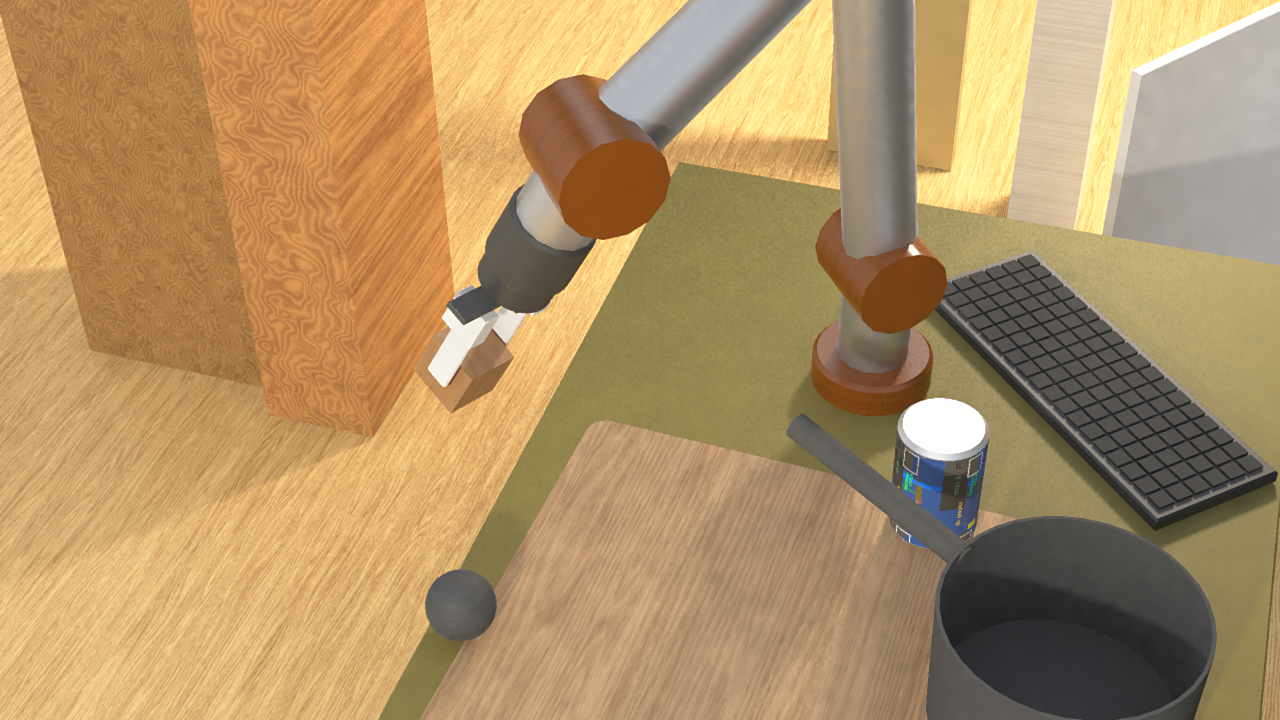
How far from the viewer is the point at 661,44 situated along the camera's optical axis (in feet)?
4.391

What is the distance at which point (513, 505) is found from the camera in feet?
5.282

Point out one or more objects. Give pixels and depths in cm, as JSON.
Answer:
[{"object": "pot", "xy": [1047, 613], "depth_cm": 149.3}, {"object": "can", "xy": [941, 463], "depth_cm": 149.4}]

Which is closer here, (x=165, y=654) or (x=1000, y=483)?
(x=1000, y=483)

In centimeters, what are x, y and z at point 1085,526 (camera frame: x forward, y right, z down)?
(142.8, 34.0, 12.7)

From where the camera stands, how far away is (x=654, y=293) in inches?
72.07

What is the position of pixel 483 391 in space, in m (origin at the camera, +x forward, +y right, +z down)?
(1.550, -0.129, 0.026)

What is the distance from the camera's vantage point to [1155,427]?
1649 millimetres

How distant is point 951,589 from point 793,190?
0.650m

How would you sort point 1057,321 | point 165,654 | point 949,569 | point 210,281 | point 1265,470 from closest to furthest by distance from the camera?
point 949,569 → point 1265,470 → point 1057,321 → point 165,654 → point 210,281

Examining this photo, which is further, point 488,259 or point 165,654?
point 165,654

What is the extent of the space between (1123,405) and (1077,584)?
0.261 m

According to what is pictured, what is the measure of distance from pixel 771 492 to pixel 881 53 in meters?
0.394

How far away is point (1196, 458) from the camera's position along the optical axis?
1618mm

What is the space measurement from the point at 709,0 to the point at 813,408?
47.8 cm

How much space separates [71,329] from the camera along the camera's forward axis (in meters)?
2.927

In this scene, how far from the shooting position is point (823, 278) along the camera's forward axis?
1845 millimetres

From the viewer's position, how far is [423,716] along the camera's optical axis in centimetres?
143.7
